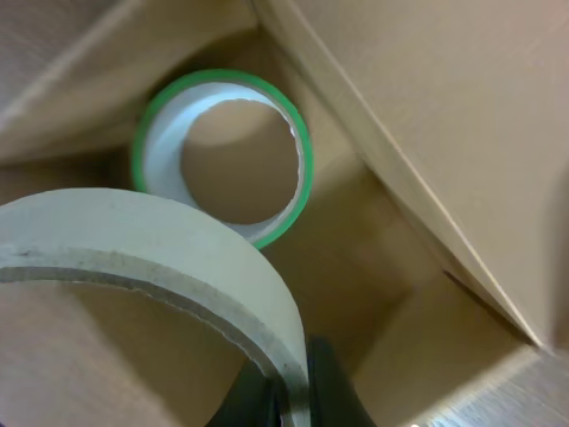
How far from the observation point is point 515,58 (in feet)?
0.48

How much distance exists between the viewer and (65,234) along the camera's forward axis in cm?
6.6

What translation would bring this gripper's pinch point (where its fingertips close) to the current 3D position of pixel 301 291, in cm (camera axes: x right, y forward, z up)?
(0.9, 15.1, -1.5)

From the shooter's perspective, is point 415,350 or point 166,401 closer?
point 415,350

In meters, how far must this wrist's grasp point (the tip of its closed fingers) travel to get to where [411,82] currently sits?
0.10

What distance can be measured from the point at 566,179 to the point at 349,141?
0.11 m

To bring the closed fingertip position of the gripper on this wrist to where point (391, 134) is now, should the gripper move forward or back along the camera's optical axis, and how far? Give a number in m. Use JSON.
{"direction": "forward", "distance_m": 0.037}

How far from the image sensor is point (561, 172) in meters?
0.15

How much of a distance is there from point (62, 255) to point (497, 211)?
0.452ft

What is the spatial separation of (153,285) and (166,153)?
0.17 metres

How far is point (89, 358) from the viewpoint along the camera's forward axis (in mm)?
267

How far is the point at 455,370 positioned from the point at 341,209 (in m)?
0.11

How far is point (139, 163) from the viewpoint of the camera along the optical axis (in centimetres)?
19.2

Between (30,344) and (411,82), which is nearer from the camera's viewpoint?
(411,82)

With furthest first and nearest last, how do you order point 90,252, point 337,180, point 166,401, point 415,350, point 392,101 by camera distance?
1. point 166,401
2. point 337,180
3. point 415,350
4. point 392,101
5. point 90,252

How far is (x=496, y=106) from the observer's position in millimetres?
143

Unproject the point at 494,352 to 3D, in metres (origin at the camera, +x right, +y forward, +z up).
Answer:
(0.085, 0.152, -0.056)

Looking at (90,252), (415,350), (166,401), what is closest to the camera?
(90,252)

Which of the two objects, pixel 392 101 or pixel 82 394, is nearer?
pixel 392 101

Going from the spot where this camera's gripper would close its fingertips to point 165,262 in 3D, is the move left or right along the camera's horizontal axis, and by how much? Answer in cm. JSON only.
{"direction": "left", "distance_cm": 2.3}

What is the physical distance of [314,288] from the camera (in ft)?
0.80

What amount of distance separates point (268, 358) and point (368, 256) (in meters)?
0.17

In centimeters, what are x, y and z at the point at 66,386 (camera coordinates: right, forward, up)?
(-15.2, 27.2, -12.1)

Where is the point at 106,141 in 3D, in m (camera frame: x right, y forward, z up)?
(-0.105, 0.228, 0.042)

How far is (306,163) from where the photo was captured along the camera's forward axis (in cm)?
19.2

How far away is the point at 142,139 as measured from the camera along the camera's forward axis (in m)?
0.19

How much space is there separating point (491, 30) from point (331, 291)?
0.16 metres
